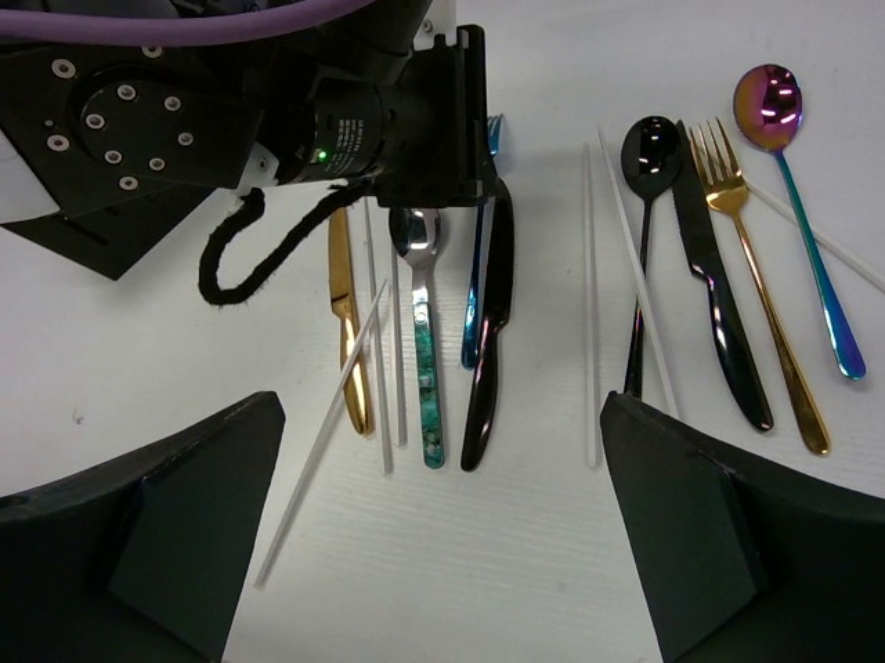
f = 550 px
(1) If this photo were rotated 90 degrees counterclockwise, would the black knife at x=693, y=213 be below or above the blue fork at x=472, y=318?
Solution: above
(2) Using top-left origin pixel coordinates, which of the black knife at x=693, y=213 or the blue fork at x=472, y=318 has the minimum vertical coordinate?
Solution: the black knife
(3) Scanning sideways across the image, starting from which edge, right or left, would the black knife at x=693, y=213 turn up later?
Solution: left
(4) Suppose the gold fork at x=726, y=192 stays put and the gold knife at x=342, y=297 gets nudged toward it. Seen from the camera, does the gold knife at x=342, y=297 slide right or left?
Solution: right
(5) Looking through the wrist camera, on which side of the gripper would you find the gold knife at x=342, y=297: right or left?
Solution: left
